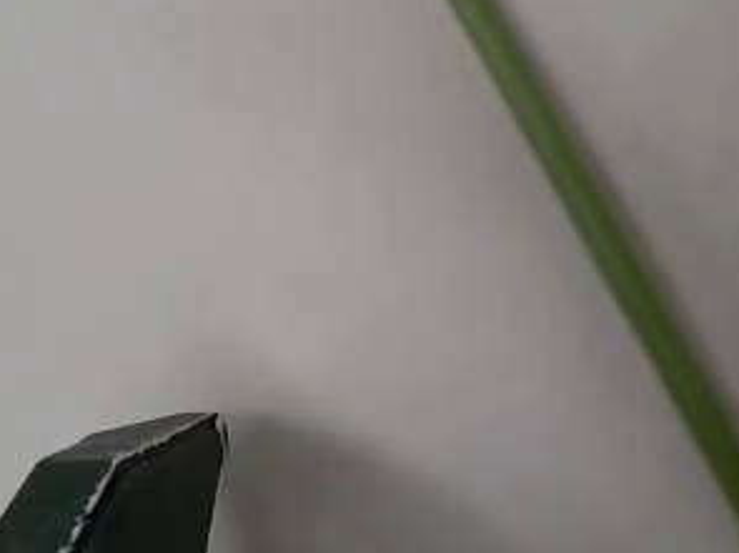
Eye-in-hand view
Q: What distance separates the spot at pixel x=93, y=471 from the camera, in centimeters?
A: about 7.5 cm
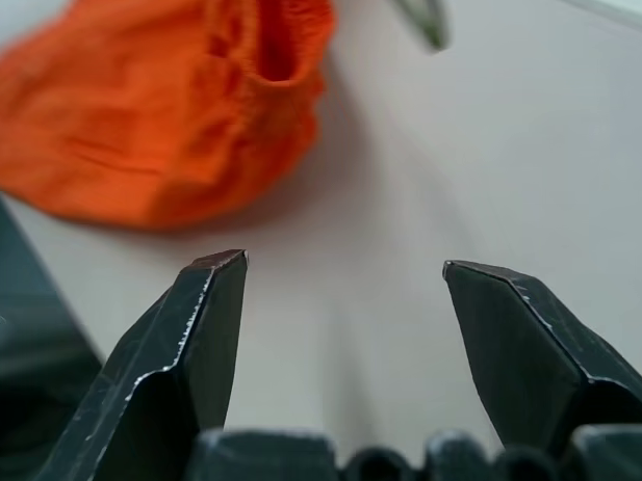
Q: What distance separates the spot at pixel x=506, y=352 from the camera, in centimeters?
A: about 7.3 cm
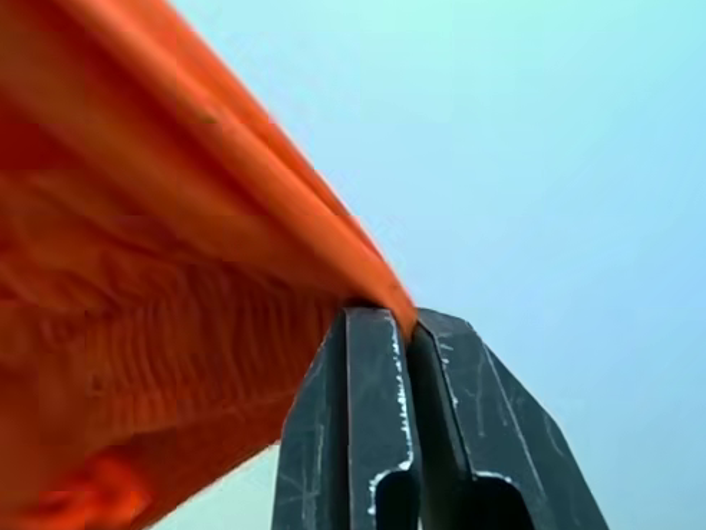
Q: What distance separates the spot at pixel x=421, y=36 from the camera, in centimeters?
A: about 50.2 cm
